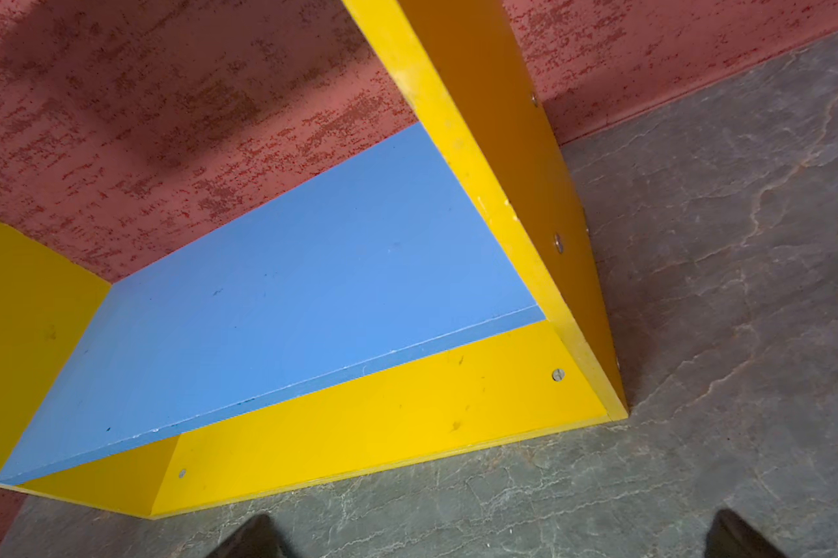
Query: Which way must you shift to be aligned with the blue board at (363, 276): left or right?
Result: left
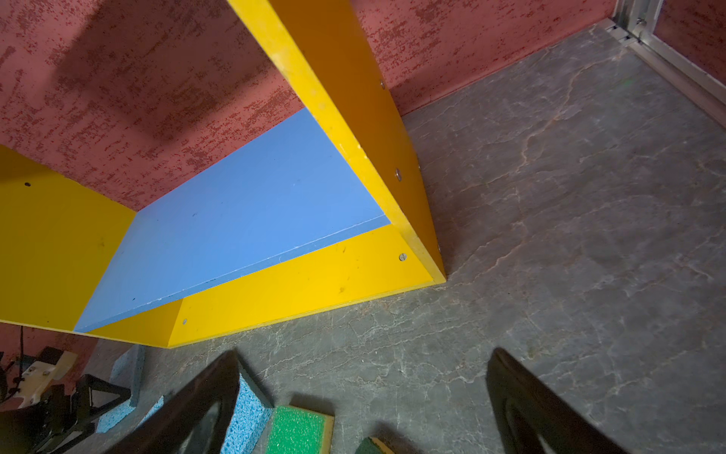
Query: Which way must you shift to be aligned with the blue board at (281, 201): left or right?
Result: left
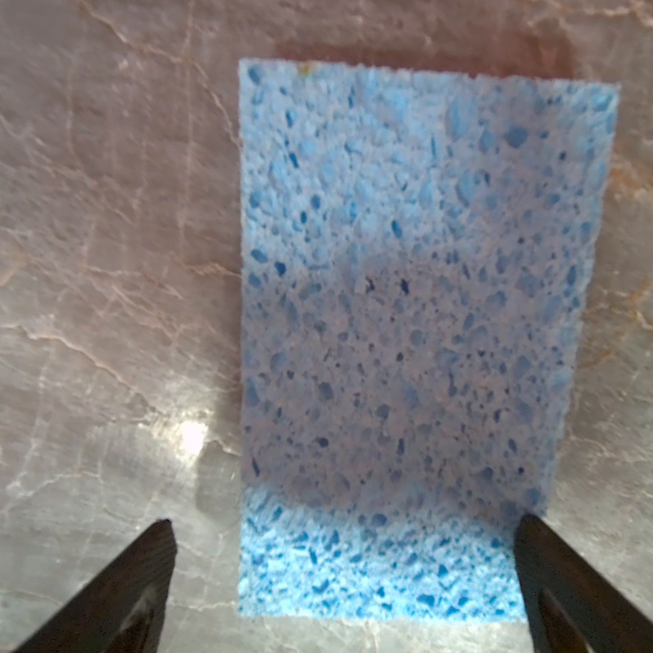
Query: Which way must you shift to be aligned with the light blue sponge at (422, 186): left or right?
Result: right
